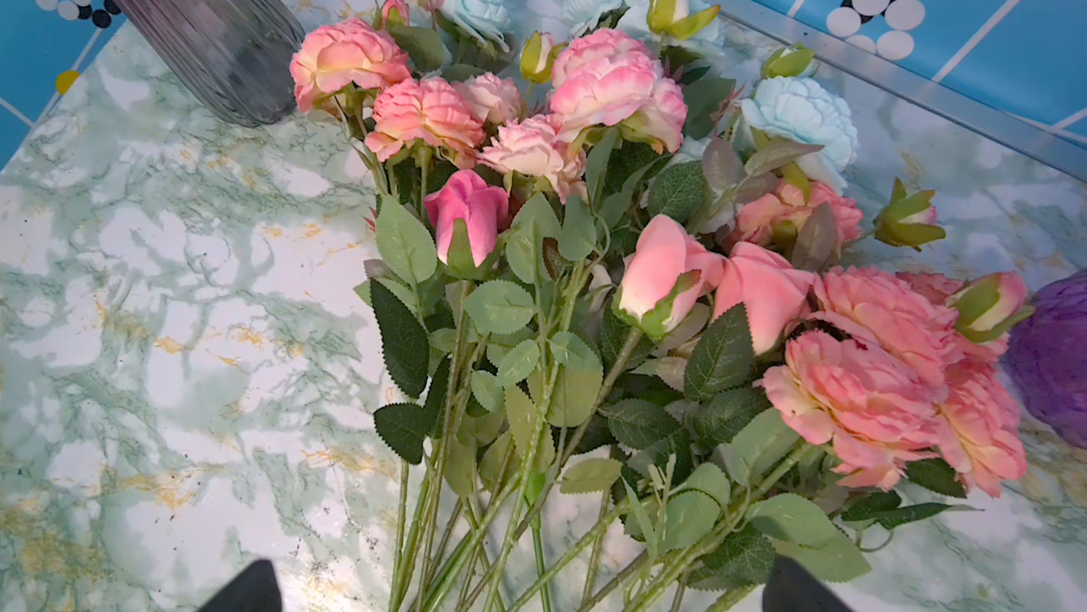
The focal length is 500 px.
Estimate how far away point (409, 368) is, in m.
0.29
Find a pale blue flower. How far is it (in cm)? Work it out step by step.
Position in the image: (789, 107)
Edges: (759, 84), (853, 161)
Size in pixels = √((853 - 759)² + (161 - 84)²) = 122 px
True size ≈ 6.4 cm
Depth = focal length · true size / size in pixels = 500 · 6.4 / 122 = 26.2 cm
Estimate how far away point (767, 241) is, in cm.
30.6
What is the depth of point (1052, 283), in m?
0.30
